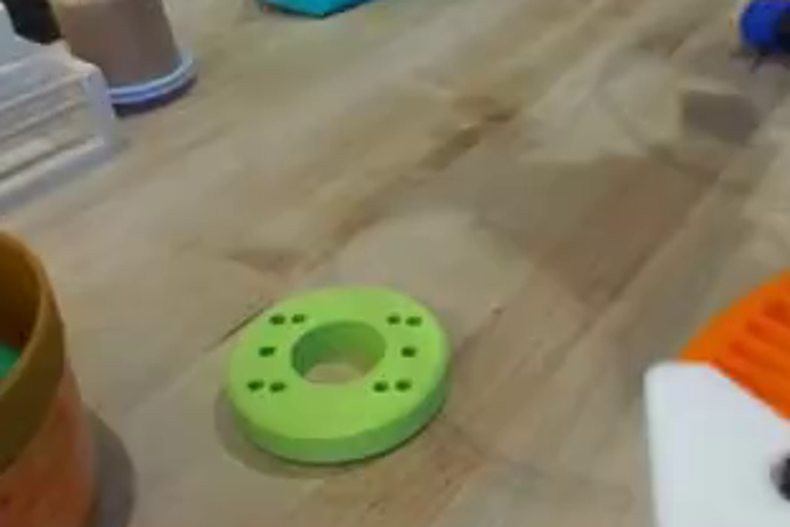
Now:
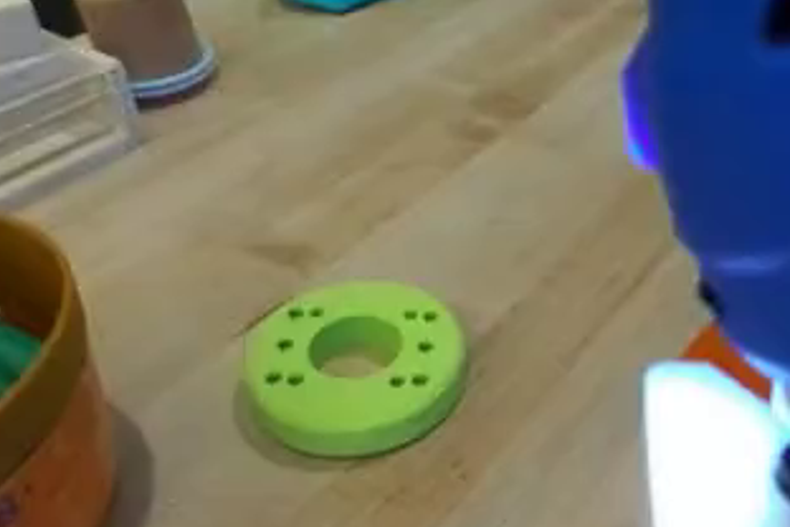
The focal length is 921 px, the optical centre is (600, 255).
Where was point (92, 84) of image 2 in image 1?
[69, 91]
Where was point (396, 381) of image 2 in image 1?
[379, 386]
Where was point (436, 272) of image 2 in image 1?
[420, 276]
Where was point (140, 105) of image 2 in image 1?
[119, 111]
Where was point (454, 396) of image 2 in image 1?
[438, 400]
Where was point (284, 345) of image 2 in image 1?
[266, 352]
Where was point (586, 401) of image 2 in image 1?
[571, 404]
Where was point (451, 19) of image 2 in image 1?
[433, 21]
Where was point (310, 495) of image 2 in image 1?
[293, 502]
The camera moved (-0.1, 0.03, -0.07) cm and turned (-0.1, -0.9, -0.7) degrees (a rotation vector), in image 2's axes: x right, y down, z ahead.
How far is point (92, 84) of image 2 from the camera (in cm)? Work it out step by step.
Same point in image 1: (69, 91)
Lens distortion: small
With the camera's turn undone = (69, 91) rotated by (0.1, 0.9, 0.7) degrees = (90, 84)
Shift in x = 90 - 92 = -2 px, too small to triangulate
Depth by eye ≈ 49.7 cm
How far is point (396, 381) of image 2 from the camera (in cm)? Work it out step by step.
Same point in image 1: (379, 386)
Lens distortion: small
With the camera's turn undone = (379, 386) rotated by (0.1, 0.9, 0.7) degrees = (393, 381)
Shift in x = 393 - 396 = -3 px, too small to triangulate
Depth by eye ≈ 36.9 cm
